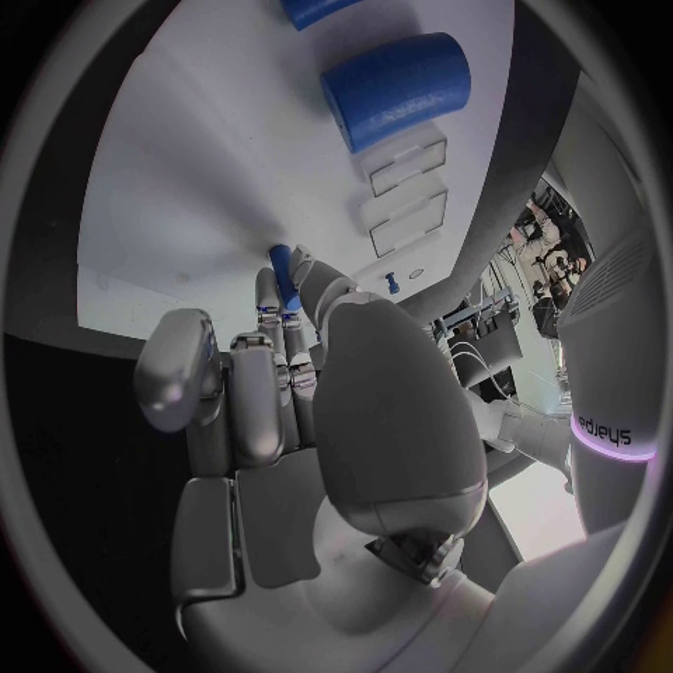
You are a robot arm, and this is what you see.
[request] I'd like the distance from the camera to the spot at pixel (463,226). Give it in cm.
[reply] 18.8 centimeters
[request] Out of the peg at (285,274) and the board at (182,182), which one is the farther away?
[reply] the peg
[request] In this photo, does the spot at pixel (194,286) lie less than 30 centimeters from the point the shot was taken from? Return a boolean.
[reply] true
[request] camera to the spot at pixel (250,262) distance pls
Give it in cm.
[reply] 14.2 centimeters
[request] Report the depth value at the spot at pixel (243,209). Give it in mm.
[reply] 101 millimeters
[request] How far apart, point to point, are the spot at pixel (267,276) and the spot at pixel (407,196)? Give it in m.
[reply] 0.109 meters
